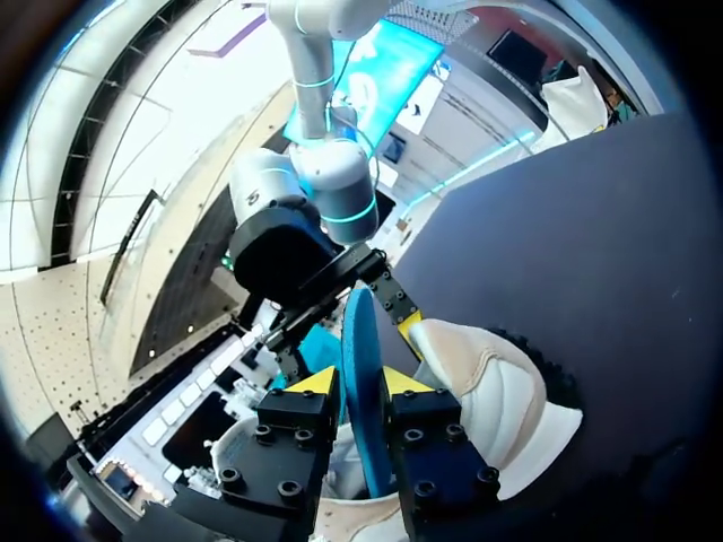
So how far away from us is pixel <430, 189> in this picture? (in meters) Reply in plain English.
Roughly 5.16 m from the viewpoint.
Which object lies further away from the lens, pixel <522, 136> or pixel <397, 157>? Reply in plain English.
Pixel <397, 157> lies farther out.
Check whether the distance from the camera to pixel <380, 285> exceeds 0.3 m. True or false?
false
